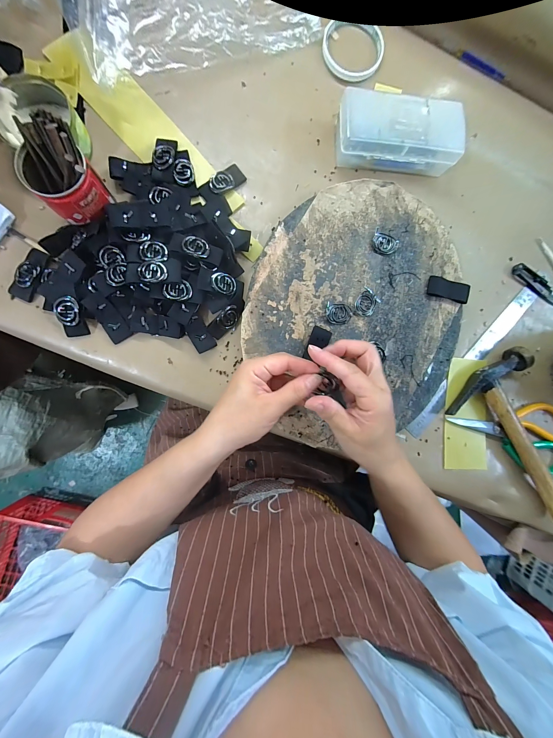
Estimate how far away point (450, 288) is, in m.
0.358
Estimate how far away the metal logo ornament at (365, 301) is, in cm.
35.1
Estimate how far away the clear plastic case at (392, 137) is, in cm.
35.5
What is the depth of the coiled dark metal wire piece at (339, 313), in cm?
34.6
